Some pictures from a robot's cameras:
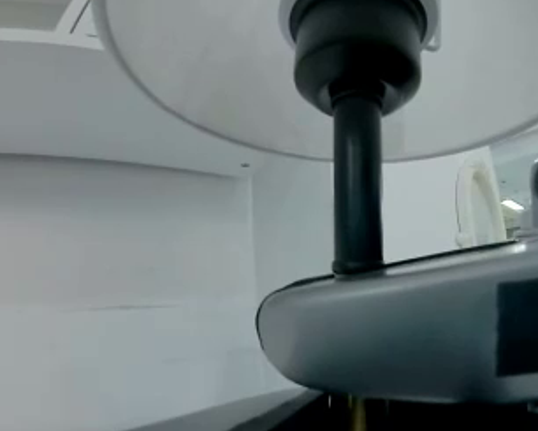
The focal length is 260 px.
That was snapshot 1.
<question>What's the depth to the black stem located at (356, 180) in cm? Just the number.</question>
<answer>8.8</answer>
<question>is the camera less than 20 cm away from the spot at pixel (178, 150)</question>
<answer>No.</answer>
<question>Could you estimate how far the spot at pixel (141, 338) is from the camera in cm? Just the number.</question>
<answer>38.6</answer>
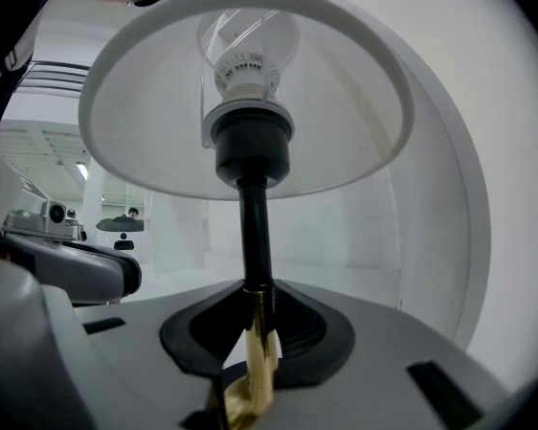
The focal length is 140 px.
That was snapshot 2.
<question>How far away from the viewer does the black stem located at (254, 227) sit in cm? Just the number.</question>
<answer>9.1</answer>
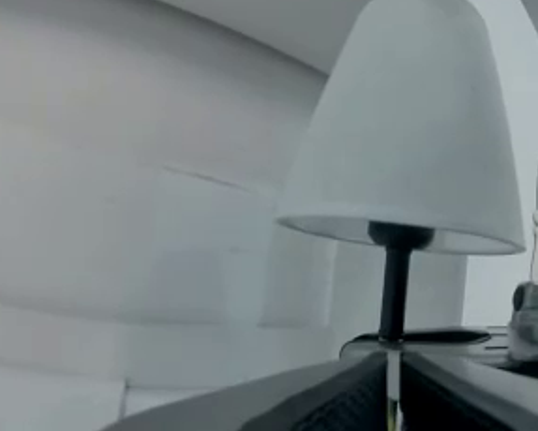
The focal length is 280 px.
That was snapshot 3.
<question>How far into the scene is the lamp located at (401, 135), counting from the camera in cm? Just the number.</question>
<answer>10.7</answer>
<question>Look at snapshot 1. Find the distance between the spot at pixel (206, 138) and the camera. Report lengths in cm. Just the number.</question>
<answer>38.1</answer>
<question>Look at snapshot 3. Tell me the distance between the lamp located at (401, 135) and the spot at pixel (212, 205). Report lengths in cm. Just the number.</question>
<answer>32.0</answer>
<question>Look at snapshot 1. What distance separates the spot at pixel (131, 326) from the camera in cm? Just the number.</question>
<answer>38.5</answer>
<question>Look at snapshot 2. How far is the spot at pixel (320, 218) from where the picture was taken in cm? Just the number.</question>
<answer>31.8</answer>
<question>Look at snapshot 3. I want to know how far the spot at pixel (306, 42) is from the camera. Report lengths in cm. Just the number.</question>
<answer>39.0</answer>
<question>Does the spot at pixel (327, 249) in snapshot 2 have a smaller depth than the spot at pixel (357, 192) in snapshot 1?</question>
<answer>No.</answer>
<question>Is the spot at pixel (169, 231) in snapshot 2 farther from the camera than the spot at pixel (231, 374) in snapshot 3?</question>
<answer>Yes.</answer>
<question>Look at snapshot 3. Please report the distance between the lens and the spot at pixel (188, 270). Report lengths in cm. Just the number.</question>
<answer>38.3</answer>
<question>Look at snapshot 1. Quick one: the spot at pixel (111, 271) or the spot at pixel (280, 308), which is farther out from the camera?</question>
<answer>spot at pixel (111, 271)</answer>
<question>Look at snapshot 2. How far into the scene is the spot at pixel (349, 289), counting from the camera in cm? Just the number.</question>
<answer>25.8</answer>
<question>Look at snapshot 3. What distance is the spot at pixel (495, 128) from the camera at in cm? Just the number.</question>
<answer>10.2</answer>
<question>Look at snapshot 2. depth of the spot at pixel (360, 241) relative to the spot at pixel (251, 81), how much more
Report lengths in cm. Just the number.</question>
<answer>17.5</answer>
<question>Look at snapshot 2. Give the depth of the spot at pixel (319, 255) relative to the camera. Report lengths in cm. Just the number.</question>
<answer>31.4</answer>
